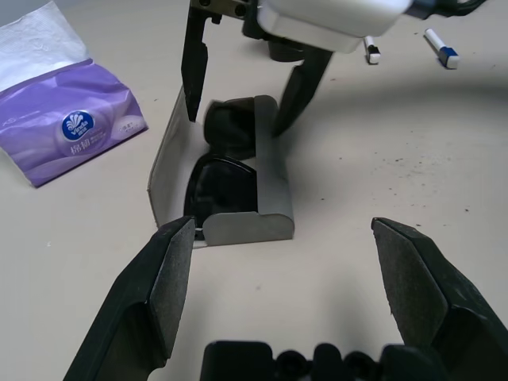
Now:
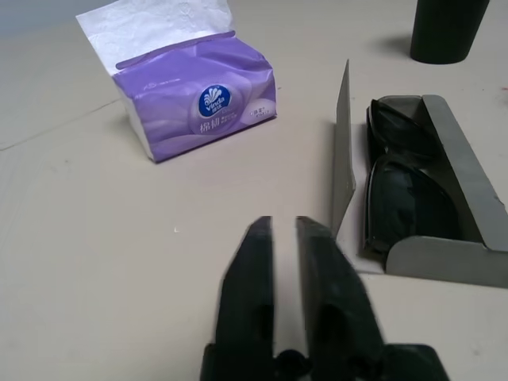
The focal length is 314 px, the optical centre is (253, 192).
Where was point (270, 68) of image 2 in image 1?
[127, 89]
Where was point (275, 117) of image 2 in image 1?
[146, 128]
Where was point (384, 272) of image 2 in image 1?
[207, 245]
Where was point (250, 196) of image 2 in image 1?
[115, 203]
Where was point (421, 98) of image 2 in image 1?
[253, 99]
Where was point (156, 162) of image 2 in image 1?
[36, 186]
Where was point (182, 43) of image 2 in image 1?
[41, 76]
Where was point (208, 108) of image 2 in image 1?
[73, 132]
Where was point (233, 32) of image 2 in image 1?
[90, 59]
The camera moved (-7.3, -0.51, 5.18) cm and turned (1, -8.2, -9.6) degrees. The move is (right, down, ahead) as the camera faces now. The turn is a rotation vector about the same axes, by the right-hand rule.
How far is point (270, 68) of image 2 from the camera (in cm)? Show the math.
Match in image 1: (127, 89)
Lens distortion: small
Without the rotation = (127, 89) rotated by (-1, 8.2, 9.6) degrees = (194, 84)
Disparity in x = 194 − 270 = -76 px
Pixels from centre = 194 − 253 = -59 px
Depth = (focal length × move right − pixels from centre × move ahead) / disparity = (314 × (-7.3) − (-59) × 5.18) / (-76) = (-2292.2 − (-305.62)) / (-76) = -1986.58 / (-76) = 26.1 cm
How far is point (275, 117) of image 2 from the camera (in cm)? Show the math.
Match in image 1: (146, 128)
Lens distortion: small
Without the rotation = (146, 128) rotated by (-1, 8.2, 9.6) degrees = (205, 123)
Disparity in x = 205 − 275 = -70 px
Pixels from centre = 205 − 253 = -48 px
Depth = (focal length × move right − pixels from centre × move ahead) / disparity = (314 × (-7.3) − (-48) × 5.18) / (-70) = (-2292.2 − (-248.64)) / (-70) = -2043.56 / (-70) = 29.2 cm
